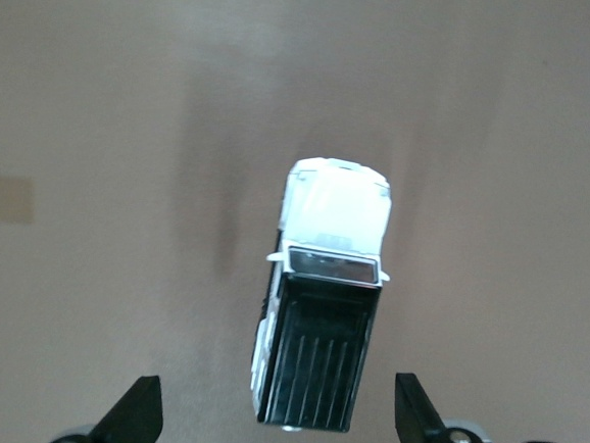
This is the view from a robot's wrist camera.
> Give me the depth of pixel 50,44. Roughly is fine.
19cm.
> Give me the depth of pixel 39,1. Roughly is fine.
19cm.
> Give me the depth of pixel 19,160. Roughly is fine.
20cm.
